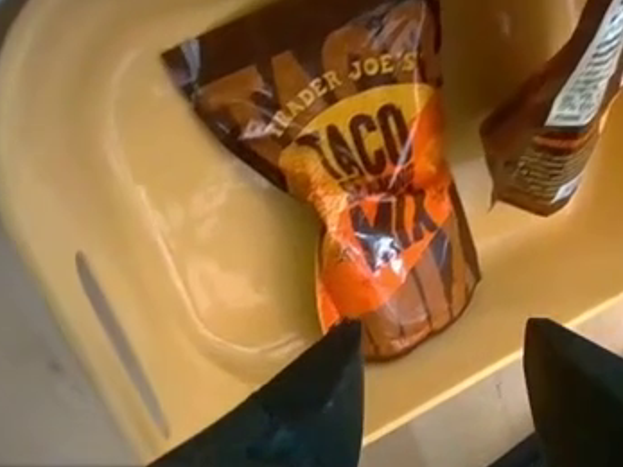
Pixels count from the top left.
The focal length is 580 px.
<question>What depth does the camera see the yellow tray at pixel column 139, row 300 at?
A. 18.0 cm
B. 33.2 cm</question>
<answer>A. 18.0 cm</answer>
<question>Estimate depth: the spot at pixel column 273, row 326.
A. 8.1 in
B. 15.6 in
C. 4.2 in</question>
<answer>A. 8.1 in</answer>
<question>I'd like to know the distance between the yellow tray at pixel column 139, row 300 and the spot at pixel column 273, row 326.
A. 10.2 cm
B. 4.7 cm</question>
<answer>B. 4.7 cm</answer>
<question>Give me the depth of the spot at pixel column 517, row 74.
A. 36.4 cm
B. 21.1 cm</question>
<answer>B. 21.1 cm</answer>
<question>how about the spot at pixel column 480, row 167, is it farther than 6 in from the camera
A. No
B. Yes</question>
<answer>B. Yes</answer>
